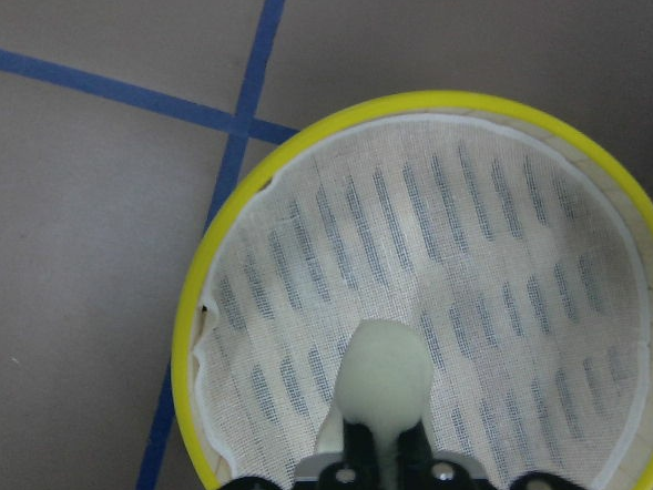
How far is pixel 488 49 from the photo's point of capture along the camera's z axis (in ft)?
0.858

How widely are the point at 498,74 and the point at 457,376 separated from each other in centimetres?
15.5

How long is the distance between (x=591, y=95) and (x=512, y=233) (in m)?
0.090

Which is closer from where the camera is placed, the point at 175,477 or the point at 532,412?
the point at 532,412

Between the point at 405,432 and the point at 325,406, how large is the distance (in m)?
0.117

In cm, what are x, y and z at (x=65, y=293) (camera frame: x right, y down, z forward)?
(-13.5, 2.5, 26.9)

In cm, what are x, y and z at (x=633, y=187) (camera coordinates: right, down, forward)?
(13.0, -2.4, 21.3)

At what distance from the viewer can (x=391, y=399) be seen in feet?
0.491

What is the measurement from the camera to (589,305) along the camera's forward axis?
0.244 m

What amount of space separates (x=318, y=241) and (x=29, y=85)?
165 mm

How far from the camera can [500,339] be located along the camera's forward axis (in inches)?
9.90

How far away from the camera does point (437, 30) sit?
0.260 m

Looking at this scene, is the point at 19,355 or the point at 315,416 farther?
the point at 19,355

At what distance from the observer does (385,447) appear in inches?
5.62

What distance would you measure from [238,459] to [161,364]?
2.73 inches

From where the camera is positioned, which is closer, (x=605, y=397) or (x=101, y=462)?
(x=605, y=397)

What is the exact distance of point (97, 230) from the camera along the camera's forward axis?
26.7cm

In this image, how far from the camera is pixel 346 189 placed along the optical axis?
0.773 ft

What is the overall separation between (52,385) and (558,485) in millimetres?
257

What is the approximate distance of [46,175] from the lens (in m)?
0.263

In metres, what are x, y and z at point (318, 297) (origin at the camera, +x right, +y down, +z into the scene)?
(-0.004, 0.025, 0.244)
